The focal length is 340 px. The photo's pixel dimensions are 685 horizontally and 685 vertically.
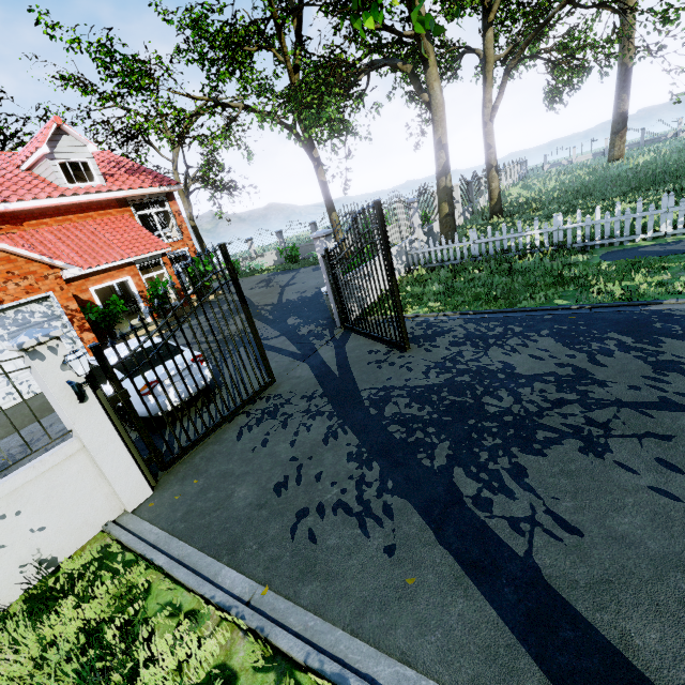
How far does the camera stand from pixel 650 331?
5.46 m

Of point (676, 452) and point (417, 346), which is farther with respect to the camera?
point (417, 346)

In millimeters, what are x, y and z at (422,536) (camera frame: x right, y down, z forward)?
(759, 1849, 3260)

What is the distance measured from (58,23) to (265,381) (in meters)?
14.8

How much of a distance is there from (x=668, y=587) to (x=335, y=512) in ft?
9.02

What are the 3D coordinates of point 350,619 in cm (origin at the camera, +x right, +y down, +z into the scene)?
(7, 225, 279)

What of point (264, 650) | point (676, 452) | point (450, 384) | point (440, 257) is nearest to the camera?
point (264, 650)

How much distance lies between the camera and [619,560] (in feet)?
8.75

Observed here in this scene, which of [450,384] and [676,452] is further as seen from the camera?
[450,384]

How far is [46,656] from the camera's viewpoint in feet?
9.51

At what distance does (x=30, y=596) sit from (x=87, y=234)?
15.9m

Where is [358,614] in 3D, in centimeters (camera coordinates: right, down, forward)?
(13, 223, 280)

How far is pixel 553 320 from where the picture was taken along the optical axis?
6.67m

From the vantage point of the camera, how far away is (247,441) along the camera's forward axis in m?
5.50

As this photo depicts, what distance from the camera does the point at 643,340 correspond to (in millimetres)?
5266

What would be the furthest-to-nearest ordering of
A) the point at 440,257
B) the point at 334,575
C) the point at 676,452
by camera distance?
the point at 440,257, the point at 676,452, the point at 334,575

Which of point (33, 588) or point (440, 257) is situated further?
point (440, 257)

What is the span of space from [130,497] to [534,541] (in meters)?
4.88

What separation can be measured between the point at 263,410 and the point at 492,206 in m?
16.5

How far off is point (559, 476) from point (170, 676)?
12.5 feet

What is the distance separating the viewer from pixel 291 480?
443 cm

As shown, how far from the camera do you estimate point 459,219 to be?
19.1 m

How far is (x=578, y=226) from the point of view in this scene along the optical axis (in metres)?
9.95
